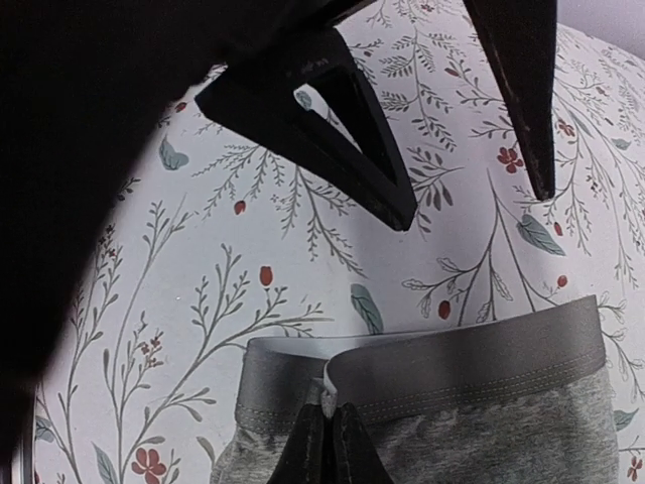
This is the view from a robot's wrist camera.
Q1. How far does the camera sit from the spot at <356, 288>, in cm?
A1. Looks like 14.3 cm.

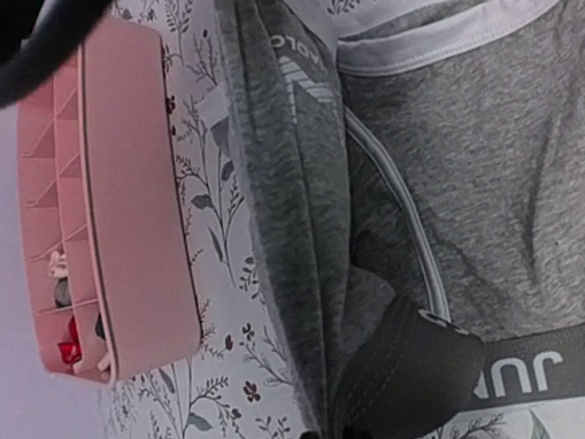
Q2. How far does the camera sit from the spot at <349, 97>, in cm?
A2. Looks like 23.1 cm.

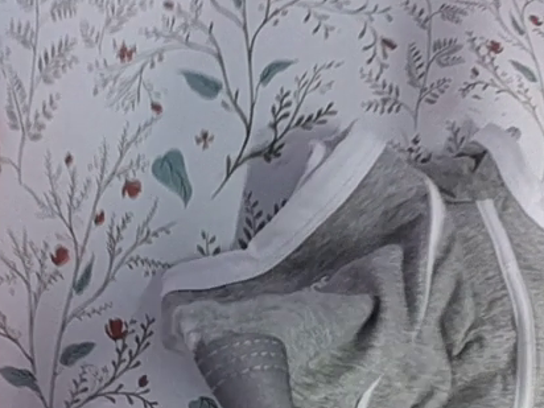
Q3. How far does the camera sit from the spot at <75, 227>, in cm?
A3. Looks like 23.6 cm.

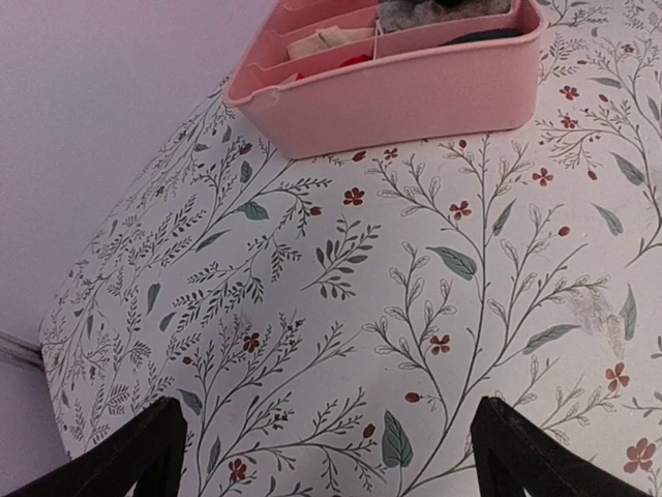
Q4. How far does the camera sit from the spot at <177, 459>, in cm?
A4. Looks like 8.6 cm.

